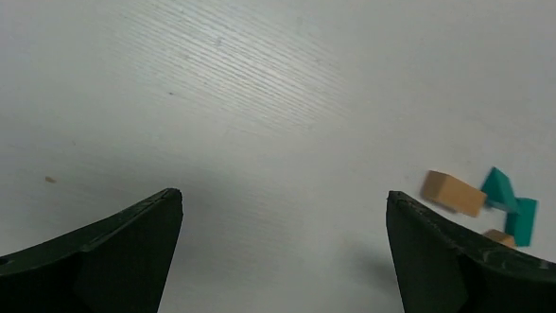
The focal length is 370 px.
Q: Tell me how far the end effector's fingertips are from the tan block seen at (444, 190).
A: Approximately 8.7 inches.
Q: How far would the fingers have to move in a straight line to touch the teal block seen at (520, 224)?
A: 12.8 inches.
